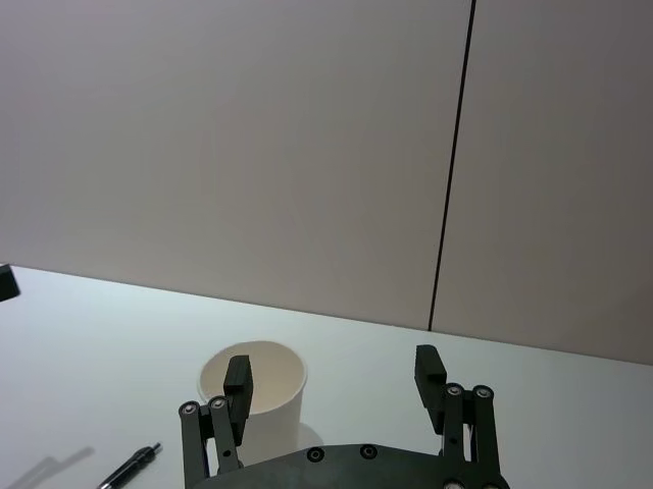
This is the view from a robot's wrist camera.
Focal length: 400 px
- Does the black pen near 132,467 sit beyond the 60 cm mark from the camera? Answer yes or no. Answer not visible if you can't see it.
- no
- If I'm looking through this camera, how far away is pixel 80,218? Report lengths in cm.
- 65.7 cm
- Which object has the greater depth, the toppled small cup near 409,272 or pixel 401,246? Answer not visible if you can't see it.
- not visible
- Between the white paper cup near 267,392 and pixel 615,290, what's closest to the camera? Answer not visible if you can't see it.
- the white paper cup near 267,392
